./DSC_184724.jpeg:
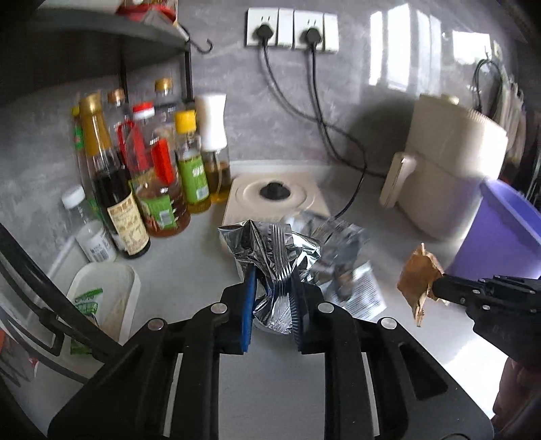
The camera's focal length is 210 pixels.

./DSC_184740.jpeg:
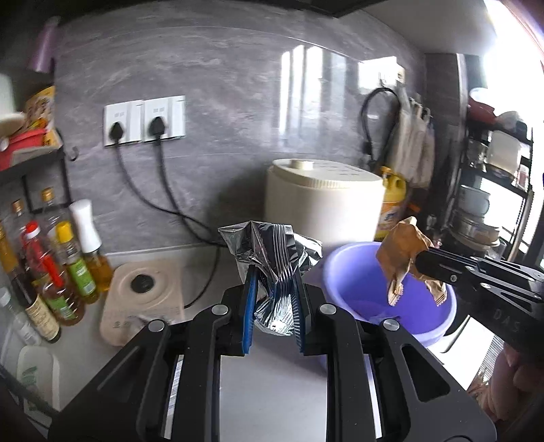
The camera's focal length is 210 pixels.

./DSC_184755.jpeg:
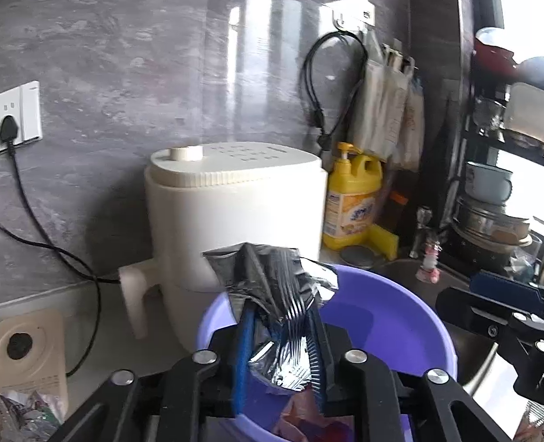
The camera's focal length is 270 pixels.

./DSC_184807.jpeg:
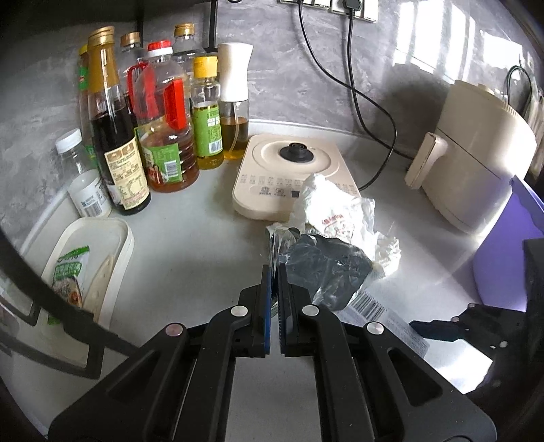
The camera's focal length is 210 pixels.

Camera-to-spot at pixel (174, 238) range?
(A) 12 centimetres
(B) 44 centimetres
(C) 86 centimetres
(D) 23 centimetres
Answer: D
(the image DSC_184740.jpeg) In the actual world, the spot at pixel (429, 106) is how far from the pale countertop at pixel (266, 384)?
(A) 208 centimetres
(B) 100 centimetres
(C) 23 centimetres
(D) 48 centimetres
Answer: B
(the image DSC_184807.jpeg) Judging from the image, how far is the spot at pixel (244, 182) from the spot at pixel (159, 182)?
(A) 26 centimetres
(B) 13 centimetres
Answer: B
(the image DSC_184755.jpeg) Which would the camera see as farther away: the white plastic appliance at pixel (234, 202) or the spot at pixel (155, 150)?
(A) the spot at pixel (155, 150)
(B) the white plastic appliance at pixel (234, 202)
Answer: A
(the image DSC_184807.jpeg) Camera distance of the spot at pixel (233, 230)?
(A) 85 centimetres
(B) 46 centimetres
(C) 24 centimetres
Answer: C
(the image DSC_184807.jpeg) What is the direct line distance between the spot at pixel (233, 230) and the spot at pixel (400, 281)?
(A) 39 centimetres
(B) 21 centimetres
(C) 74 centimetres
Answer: B
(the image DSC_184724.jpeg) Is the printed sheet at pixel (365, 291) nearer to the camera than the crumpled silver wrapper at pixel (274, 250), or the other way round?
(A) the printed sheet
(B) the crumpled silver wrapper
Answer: B
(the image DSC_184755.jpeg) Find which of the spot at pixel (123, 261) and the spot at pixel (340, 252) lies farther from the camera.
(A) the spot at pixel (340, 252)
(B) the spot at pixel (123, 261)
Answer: A
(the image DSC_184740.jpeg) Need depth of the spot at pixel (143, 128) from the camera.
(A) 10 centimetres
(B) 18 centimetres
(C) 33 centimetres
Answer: C
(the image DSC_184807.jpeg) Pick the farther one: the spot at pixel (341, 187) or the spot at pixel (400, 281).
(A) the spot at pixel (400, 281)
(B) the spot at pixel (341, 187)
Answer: B
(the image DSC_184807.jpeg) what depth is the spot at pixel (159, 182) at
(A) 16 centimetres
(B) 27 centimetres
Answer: B
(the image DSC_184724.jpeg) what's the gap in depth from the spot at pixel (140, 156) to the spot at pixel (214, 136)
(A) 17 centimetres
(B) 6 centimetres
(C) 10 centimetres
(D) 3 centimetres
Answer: C
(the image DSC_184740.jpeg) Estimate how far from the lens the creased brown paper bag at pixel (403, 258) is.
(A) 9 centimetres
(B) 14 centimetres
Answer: B
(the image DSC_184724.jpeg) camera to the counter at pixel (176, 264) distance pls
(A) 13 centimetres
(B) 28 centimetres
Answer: B
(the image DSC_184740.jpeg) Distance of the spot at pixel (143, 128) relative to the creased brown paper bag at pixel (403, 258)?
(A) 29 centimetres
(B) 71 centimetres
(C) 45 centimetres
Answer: C
